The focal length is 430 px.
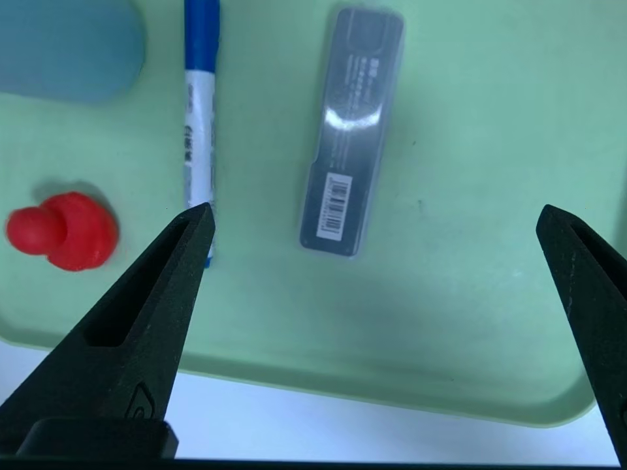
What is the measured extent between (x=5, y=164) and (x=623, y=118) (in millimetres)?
348

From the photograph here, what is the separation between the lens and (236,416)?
26.5cm

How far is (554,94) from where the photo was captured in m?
0.21

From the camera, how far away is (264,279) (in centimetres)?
24.8

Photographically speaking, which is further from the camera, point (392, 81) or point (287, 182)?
point (287, 182)

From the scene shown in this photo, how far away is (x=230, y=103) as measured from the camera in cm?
23.9

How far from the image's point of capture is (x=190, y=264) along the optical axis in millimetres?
112

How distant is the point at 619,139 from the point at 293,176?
0.17m

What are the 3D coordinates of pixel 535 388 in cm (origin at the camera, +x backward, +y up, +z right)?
(-22.8, -8.6, 12.4)

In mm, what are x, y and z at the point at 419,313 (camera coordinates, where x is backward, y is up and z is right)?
(-235, -44, 60)

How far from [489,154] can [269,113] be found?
120 mm

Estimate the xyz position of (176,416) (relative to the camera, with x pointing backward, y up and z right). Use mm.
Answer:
(-273, -116, -87)

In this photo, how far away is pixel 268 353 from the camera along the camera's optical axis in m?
0.25

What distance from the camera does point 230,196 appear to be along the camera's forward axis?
246 millimetres

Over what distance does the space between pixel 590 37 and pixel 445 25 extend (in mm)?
71

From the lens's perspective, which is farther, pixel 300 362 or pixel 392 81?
pixel 300 362

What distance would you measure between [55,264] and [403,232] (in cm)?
19.3

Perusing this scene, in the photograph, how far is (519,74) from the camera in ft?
0.69

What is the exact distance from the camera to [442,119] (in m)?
0.22

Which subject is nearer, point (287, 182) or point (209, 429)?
point (287, 182)

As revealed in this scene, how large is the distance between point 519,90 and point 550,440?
19.4 centimetres
